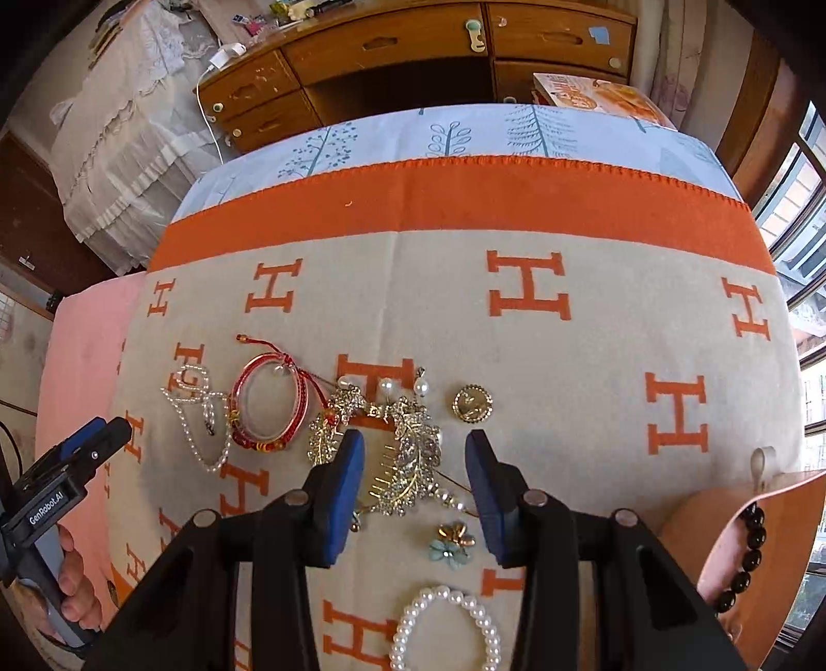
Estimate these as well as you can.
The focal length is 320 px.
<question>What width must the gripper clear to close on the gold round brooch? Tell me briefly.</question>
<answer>Close to 2.0 cm.</answer>
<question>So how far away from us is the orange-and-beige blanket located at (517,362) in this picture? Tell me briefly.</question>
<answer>15.7 cm from the camera.</answer>
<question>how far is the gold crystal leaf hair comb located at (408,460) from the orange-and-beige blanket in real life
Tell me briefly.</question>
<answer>roughly 7.4 cm</answer>
